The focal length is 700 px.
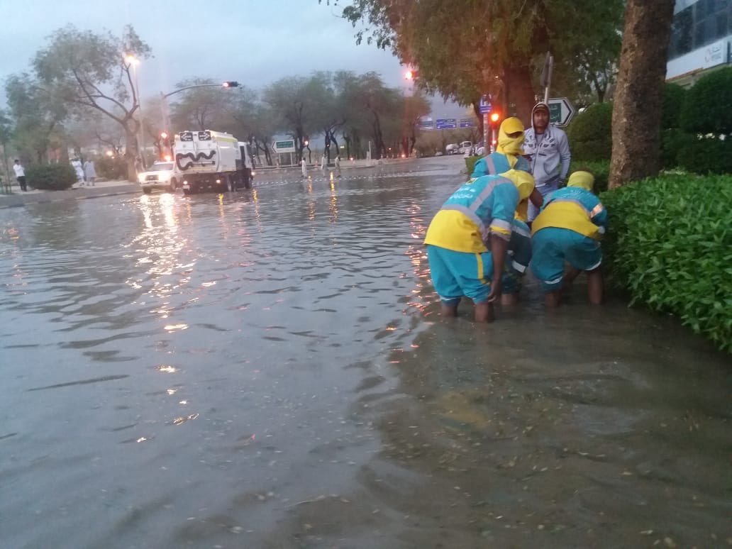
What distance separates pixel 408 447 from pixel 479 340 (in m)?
1.98

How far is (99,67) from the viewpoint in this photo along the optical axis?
5212 centimetres

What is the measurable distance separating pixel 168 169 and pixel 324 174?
45.1 feet

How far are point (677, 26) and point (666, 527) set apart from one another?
3791cm

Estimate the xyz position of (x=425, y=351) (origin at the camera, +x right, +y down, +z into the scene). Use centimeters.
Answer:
(46, 59, 529)

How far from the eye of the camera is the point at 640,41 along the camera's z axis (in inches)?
292

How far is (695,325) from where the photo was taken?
4.74m

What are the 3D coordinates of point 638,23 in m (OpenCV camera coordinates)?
(2.89, -2.68, 7.40)

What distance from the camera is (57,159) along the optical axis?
77.8 metres

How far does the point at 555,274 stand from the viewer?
6195mm

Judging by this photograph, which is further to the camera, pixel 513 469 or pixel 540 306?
pixel 540 306

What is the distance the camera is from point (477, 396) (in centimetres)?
431

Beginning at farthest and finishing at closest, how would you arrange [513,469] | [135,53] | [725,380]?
[135,53] → [725,380] → [513,469]

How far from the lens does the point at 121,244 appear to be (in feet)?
42.5

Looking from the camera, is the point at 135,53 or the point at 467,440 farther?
the point at 135,53

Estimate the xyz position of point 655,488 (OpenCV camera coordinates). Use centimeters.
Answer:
(130, 96, 312)

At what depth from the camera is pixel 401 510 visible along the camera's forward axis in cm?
307

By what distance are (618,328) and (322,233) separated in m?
7.97

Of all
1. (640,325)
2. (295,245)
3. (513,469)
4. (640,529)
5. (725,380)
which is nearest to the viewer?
(640,529)

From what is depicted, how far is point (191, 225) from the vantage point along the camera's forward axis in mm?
15984

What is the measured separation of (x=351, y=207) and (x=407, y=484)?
1543cm

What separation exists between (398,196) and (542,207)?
15077 millimetres

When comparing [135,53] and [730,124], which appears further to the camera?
[135,53]
